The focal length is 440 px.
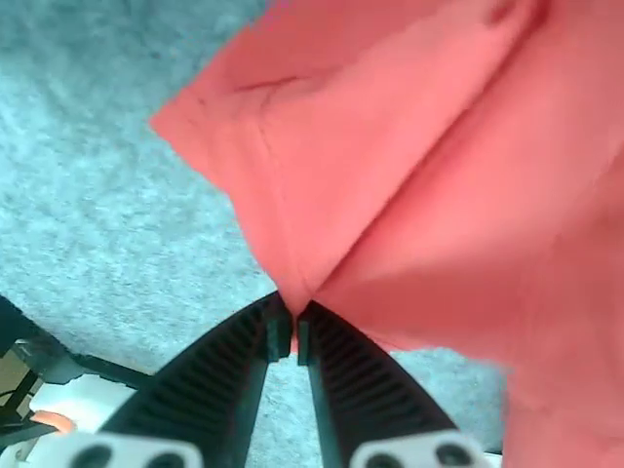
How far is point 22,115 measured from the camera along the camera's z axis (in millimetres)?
123

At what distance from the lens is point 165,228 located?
150 mm

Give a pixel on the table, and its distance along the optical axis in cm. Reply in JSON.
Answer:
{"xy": [98, 195], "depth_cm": 14.0}

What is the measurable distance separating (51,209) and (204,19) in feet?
0.28

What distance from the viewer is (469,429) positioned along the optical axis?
0.20 m

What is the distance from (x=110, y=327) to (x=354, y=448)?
0.505 feet

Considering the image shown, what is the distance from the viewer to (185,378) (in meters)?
0.09

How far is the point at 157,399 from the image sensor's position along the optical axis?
86mm

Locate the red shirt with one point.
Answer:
(439,195)

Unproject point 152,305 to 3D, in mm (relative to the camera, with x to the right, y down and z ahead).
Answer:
(-69, 29, 181)

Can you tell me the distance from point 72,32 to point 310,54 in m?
0.06

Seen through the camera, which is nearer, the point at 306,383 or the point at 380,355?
the point at 380,355

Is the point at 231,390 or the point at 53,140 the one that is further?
the point at 53,140

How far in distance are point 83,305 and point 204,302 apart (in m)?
0.05

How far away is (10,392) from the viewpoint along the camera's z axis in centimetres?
23.8

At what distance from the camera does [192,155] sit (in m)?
0.13

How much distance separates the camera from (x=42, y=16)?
106mm

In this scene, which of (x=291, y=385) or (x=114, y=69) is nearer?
(x=114, y=69)

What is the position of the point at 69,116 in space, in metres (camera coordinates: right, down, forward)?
(-0.070, -0.033, 0.122)
